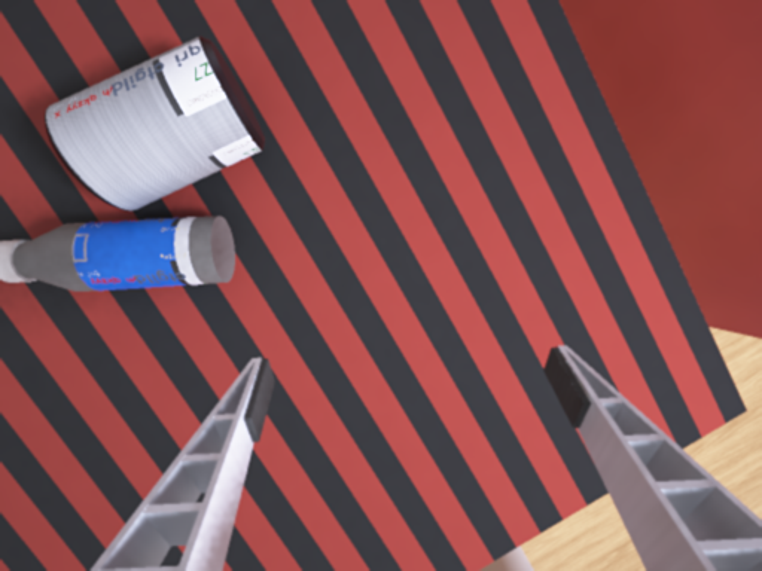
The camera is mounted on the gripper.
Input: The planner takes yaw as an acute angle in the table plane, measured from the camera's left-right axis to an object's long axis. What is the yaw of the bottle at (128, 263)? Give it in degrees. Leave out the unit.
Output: 3
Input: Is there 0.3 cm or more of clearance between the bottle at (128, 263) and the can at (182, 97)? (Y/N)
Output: Y
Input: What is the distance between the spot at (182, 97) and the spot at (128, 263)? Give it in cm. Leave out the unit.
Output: 11.4
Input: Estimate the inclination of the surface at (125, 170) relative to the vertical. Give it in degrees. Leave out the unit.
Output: 48
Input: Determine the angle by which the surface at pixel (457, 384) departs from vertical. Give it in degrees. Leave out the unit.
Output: 90
